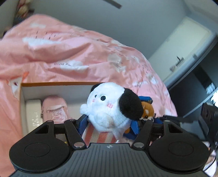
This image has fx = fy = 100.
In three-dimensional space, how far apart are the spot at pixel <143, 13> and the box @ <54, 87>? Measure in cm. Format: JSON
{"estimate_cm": 203.3}
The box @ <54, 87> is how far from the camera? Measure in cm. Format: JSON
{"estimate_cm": 25.3}
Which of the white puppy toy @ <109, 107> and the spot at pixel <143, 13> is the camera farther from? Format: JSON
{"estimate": "spot at pixel <143, 13>"}
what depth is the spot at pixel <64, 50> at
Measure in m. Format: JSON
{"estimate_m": 0.396}
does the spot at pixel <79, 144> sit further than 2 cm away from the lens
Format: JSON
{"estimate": true}
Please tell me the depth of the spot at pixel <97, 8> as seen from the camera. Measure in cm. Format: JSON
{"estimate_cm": 128.7}
